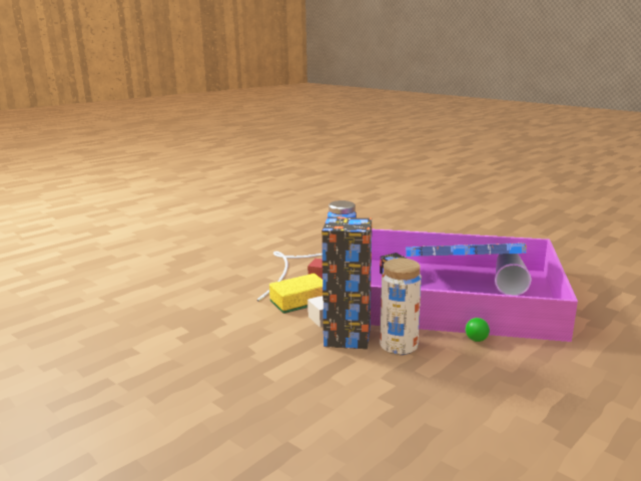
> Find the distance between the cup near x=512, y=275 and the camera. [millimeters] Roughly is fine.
About 1174 millimetres.
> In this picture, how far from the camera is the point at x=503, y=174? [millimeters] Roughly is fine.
It's roughly 2042 millimetres from the lens.
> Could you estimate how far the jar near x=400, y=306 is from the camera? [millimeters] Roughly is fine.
Around 886 millimetres.
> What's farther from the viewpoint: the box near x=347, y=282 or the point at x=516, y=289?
The point at x=516, y=289 is more distant.
